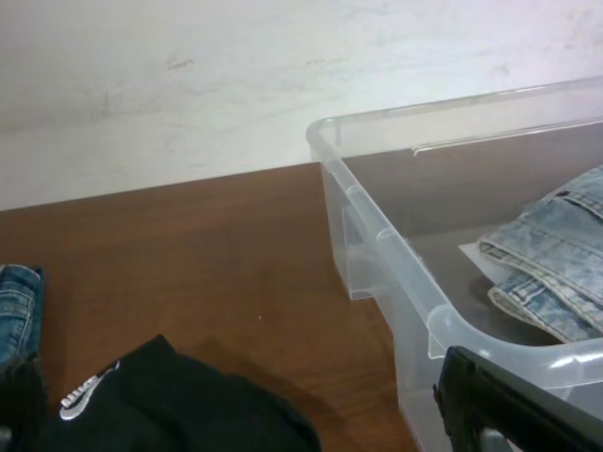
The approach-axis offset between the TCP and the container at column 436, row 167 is 11.1 inches.
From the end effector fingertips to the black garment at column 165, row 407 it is 6.5 inches.
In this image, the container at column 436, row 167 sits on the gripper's right.
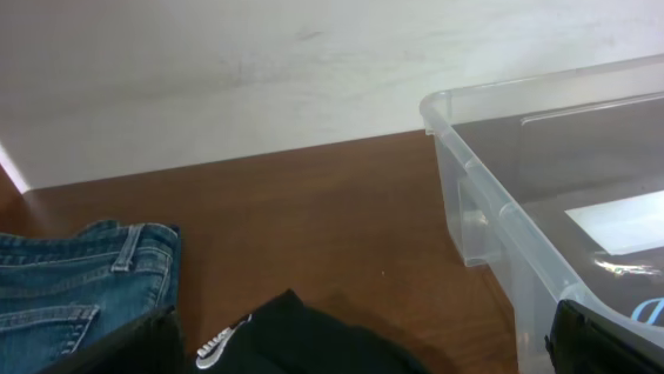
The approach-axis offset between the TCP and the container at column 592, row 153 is 11.3 inches.
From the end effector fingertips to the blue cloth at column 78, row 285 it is 13.8 inches.
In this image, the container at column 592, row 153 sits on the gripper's right.
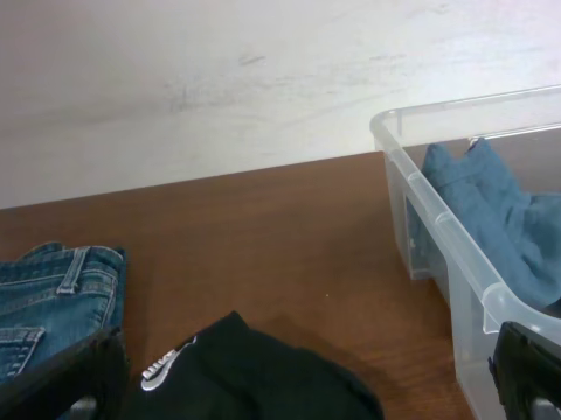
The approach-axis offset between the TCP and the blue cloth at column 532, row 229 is 7.5 inches.
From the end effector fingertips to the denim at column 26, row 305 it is 13.8 inches.
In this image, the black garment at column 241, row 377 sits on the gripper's left.
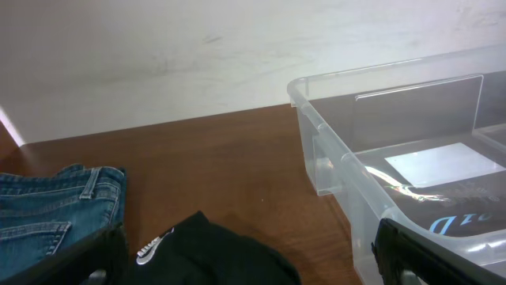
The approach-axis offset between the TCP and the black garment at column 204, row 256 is 3.8 inches.
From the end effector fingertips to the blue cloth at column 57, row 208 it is 13.8 inches.
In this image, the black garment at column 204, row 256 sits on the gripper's left.
